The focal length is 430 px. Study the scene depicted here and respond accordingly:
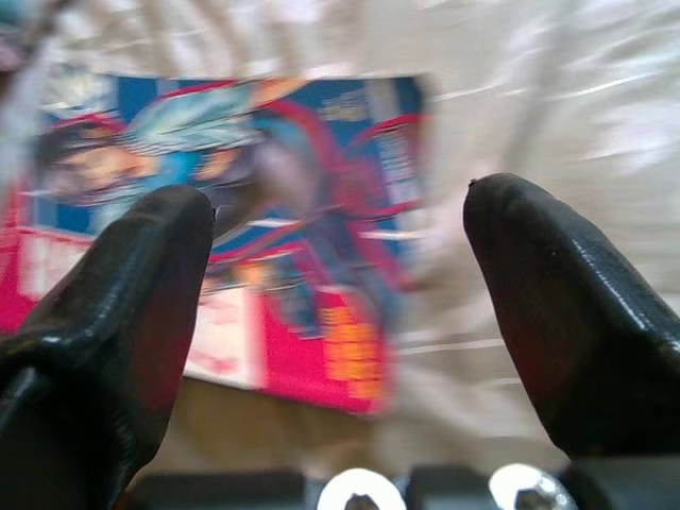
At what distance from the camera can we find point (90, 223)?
0.209 meters

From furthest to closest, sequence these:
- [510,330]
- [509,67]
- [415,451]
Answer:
1. [509,67]
2. [415,451]
3. [510,330]

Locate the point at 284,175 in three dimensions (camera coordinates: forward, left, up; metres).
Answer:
(0.201, 0.025, 0.036)

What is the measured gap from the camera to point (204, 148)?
214 millimetres

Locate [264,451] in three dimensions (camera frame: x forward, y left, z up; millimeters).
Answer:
(184, 31, -87)

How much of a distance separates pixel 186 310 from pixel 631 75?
228 mm

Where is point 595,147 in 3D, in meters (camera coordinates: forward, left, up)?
(0.189, -0.119, 0.048)

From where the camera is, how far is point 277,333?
178 mm

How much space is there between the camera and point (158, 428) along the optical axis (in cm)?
6.8

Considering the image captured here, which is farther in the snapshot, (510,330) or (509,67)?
(509,67)

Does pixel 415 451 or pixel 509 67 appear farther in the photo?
pixel 509 67

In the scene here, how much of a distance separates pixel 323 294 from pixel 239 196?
65 millimetres

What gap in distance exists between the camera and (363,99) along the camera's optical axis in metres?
0.211

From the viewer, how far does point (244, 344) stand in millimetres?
178

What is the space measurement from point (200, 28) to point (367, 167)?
14.6 cm

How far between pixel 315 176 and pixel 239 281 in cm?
5.9

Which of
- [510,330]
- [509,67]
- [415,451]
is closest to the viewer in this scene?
[510,330]

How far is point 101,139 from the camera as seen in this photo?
9.01 inches

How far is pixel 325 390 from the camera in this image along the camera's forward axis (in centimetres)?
16.6

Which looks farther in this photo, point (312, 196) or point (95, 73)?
point (95, 73)

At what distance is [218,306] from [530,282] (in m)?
0.143

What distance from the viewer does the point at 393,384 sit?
17.2 centimetres

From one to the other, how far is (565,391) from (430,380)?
11.0 cm
